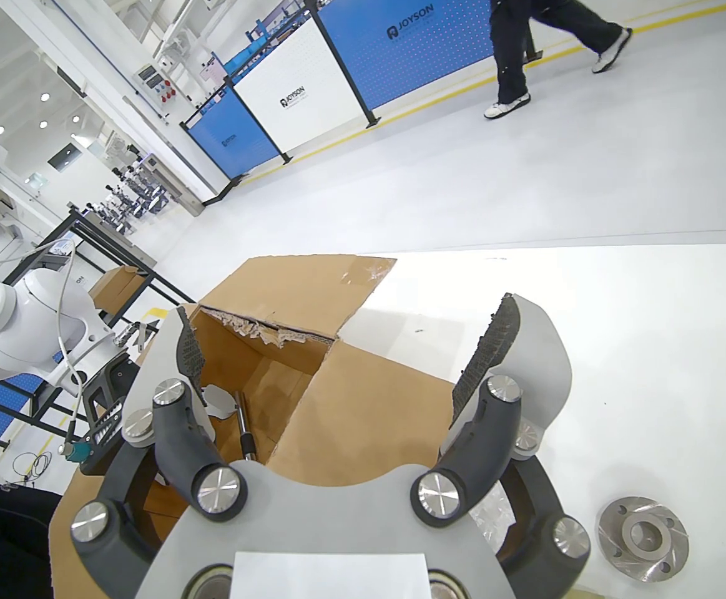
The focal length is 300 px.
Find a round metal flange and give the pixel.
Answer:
[644,538]

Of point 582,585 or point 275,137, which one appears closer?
point 582,585

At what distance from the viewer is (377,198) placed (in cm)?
199.1

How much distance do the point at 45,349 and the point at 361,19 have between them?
3.057 meters

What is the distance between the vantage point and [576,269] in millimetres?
377

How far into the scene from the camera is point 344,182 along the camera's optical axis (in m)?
2.417

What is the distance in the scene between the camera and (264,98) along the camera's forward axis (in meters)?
3.160

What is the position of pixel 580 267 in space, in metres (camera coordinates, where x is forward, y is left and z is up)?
(0.376, -0.265, 0.038)

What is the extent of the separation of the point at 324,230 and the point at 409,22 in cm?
177.9

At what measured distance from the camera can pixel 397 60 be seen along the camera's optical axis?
7.938 ft

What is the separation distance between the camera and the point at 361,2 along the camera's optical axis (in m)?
2.144

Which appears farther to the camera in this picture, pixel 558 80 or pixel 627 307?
pixel 558 80

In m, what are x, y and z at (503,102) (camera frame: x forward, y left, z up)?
(1.833, -0.863, 1.226)

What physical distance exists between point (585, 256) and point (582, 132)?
149.6 cm

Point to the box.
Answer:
[357,405]

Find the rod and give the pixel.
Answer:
(244, 427)

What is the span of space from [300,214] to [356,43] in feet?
5.163

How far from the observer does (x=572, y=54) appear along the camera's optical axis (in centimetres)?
192.6

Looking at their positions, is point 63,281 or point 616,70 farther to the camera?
point 616,70

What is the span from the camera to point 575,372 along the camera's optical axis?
0.315 metres
